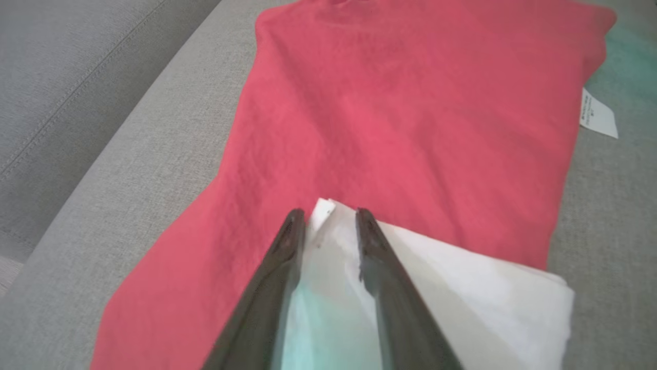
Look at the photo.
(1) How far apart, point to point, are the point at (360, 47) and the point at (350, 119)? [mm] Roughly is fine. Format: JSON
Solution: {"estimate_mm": 58}
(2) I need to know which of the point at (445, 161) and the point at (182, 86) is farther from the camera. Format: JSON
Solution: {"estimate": "point at (182, 86)"}
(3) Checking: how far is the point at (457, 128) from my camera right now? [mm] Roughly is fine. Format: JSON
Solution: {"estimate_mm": 139}
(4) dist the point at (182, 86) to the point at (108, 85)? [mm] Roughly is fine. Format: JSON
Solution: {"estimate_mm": 198}
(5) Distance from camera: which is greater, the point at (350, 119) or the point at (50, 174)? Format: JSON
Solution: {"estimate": "point at (50, 174)"}
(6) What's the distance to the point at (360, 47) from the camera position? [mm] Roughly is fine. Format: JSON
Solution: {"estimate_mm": 164}
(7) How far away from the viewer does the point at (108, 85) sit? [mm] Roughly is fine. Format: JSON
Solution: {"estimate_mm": 315}
